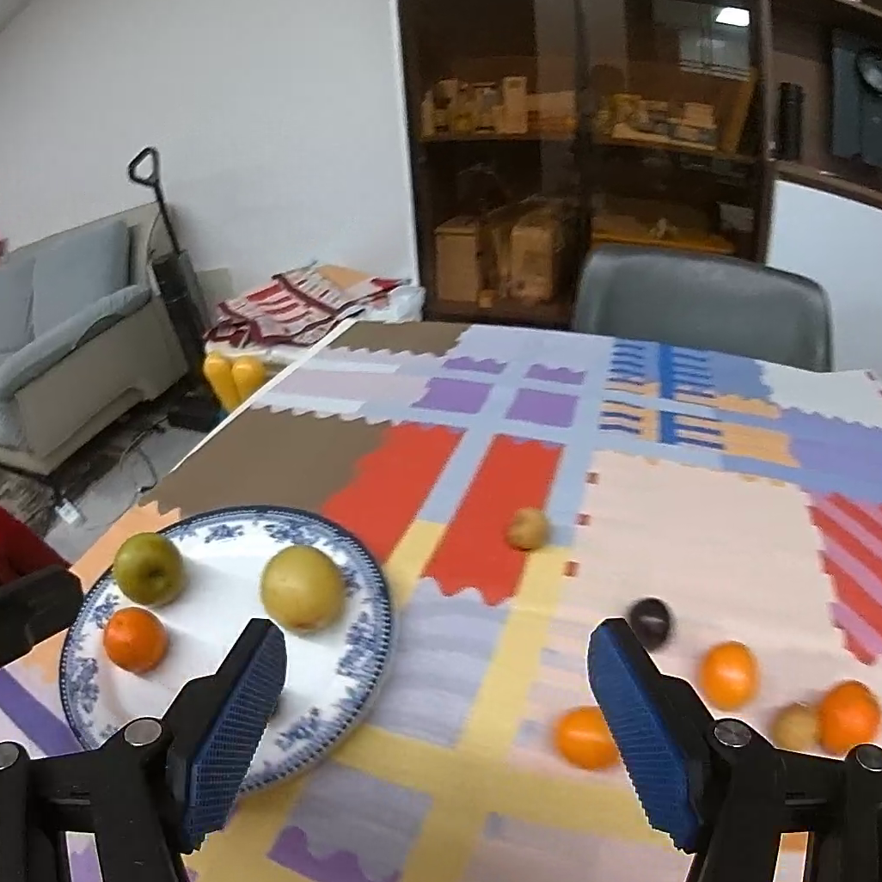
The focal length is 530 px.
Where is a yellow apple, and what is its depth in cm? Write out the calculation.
Location: (303, 587)
Endpoints: (271, 558), (335, 622)
Apparent size = √((335 - 271)² + (622 - 558)²) = 91 px
Actual size ≈ 5.0 cm
Depth = focal length × actual size / apparent size = 530 × 5.0 / 91 = 29.1 cm
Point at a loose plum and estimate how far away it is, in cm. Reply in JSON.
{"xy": [651, 623], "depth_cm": 26.1}
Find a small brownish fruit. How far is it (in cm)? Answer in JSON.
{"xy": [797, 726], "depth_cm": 19.6}
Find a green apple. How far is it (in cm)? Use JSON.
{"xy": [148, 570], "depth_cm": 29.1}
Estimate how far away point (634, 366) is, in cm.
55.1
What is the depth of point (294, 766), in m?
0.217
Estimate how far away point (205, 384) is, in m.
2.023
